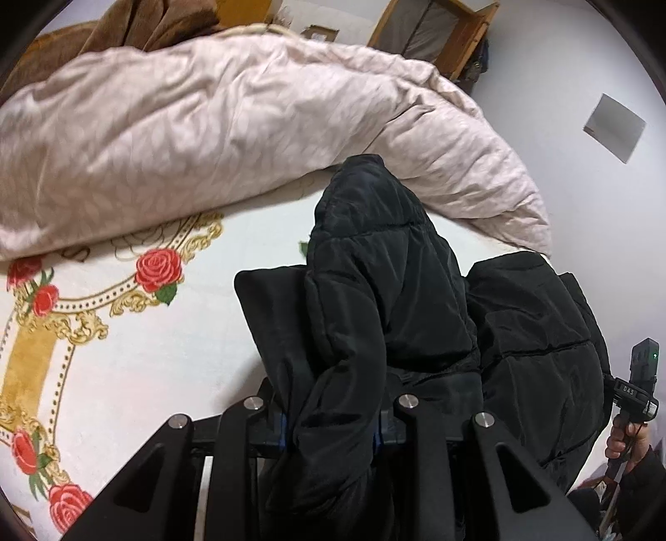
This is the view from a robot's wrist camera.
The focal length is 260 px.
Which is farther out, the spot at pixel (142, 177) or the spot at pixel (233, 87)? Tell me briefly.
Answer:
The spot at pixel (233, 87), it's more distant.
whether the spot at pixel (333, 403) is farther from the viewer than the spot at pixel (281, 150)
Answer:
No.
The spot at pixel (438, 199) is how far from the camera, in inches? Round it. Tell me briefly.
Answer:
The depth is 21 in.
What's the depth of the spot at pixel (374, 151) in this frame, in inches? Round it. Tell me briefly.
Answer:
18 in from the camera.
